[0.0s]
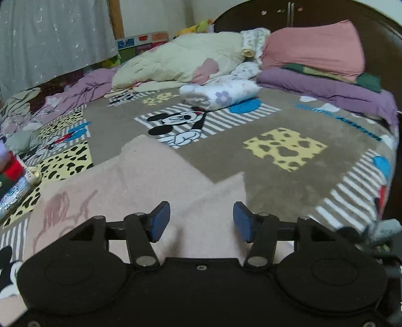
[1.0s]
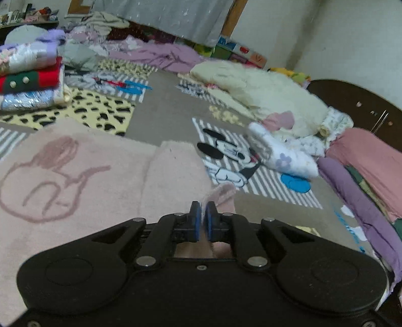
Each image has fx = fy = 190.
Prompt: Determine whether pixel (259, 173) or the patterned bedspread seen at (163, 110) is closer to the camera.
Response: pixel (259, 173)

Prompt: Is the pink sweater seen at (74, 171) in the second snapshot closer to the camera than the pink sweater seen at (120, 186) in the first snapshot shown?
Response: Yep.

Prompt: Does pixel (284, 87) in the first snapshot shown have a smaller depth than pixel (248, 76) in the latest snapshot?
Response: Yep.

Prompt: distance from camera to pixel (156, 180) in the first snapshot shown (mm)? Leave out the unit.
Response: 294

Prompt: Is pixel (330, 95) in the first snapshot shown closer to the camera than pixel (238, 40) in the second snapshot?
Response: Yep.

